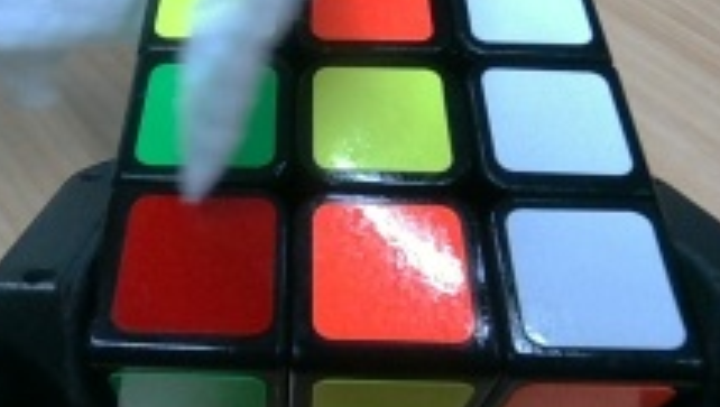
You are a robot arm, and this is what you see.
The distance separating the cube near column 381, row 206 and the spot at column 677, row 213 is roughly 35 mm.
The spot at column 89, row 75 and the spot at column 142, row 351 sit about 167 mm from each other.
From where the picture was taken, the cube near column 381, row 206 is about 74 mm away.
Of the spot at column 142, row 351 and the spot at column 677, row 213, the one farther from the camera is the spot at column 677, row 213.
Comparing the spot at column 607, row 129 with the spot at column 89, row 75, the object at greater depth is the spot at column 89, row 75.
The camera depth at the spot at column 166, row 304 is 66 mm.
